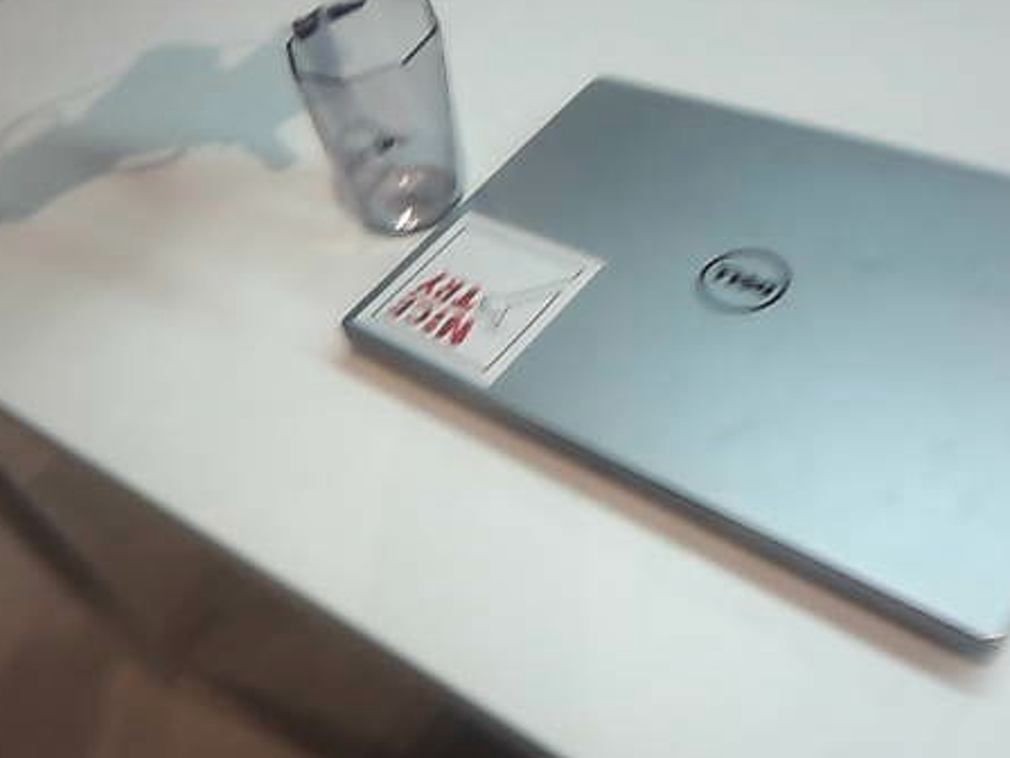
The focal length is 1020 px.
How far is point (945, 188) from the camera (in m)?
0.480
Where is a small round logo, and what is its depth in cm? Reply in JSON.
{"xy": [742, 285], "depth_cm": 47.0}
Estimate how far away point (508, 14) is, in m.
0.705
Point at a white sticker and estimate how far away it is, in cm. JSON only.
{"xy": [479, 298], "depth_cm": 50.2}
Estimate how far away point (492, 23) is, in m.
0.701
